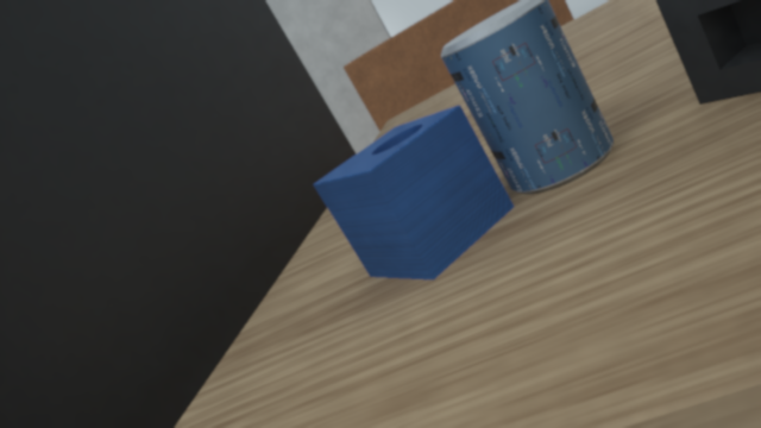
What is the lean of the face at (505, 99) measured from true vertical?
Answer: About 0°.
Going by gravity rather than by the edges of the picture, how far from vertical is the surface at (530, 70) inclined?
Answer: About 0°.
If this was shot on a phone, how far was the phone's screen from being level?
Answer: About 76°.
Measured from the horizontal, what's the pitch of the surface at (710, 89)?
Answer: About 90°.
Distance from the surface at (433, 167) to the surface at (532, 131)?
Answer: About 6.5 centimetres.
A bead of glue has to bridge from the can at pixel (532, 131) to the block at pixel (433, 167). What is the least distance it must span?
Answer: About 1.1 centimetres.
